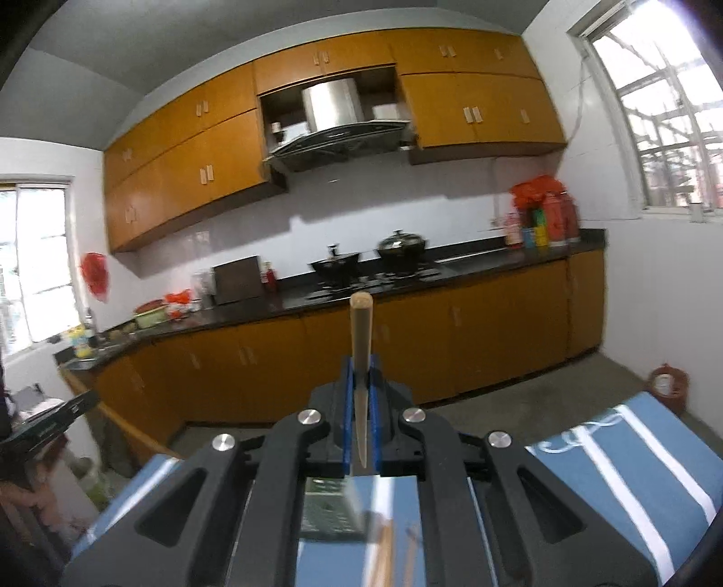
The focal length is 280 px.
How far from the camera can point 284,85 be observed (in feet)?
4.417

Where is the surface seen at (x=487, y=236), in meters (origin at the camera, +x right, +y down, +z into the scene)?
(0.927, -0.424, 1.842)

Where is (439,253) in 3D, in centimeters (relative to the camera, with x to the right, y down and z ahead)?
(55.7, -28.4, 187.7)

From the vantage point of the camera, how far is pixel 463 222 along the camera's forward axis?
183.5 cm

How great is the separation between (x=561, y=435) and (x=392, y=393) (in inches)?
21.25

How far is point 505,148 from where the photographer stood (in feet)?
4.957

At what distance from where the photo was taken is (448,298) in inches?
54.11

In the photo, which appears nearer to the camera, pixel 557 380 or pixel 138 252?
pixel 557 380

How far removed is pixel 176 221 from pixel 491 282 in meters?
2.101

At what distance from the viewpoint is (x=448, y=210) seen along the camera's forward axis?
182.5 cm

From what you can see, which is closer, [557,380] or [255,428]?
[557,380]

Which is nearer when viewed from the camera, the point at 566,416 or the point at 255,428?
the point at 566,416

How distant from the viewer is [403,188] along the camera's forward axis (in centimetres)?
181.3

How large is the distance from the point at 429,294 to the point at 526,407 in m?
0.866

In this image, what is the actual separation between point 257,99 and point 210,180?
61.5cm

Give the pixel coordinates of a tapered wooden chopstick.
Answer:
(361, 344)

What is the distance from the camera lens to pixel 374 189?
5.985 feet

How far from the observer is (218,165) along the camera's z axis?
1462 millimetres
